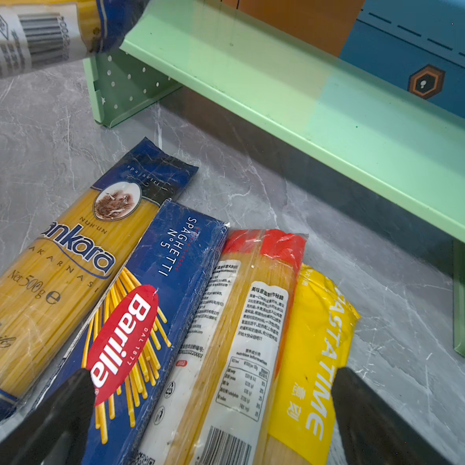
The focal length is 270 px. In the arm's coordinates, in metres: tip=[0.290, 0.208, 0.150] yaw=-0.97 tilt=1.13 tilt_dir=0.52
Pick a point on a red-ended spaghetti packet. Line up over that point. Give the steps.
Red-ended spaghetti packet: pixel (241, 295)
Spot straight below the gripper: (186, 410)
Error right in the image ≈ 0.041 m
Error up in the image ≈ 0.078 m
Image right, in the arm's axes = (cos(yaw), sin(yaw)) = (cos(-0.97), sin(-0.97)) = (0.565, -0.825)
Image up, in the arm's axes = (-sin(yaw), cos(yaw)) = (0.825, 0.565)
Move = error right * image right + error up * image up = 0.041 * (0.565, -0.825) + 0.078 * (0.825, 0.565) = (0.088, 0.010) m
New position = tip + move = (0.290, 0.208) + (0.088, 0.010) = (0.378, 0.218) m
Distance to move = sqrt(0.088^2 + 0.010^2) = 0.089 m
Lined up already (within 0.02 m)? 0.089 >= 0.02, so no
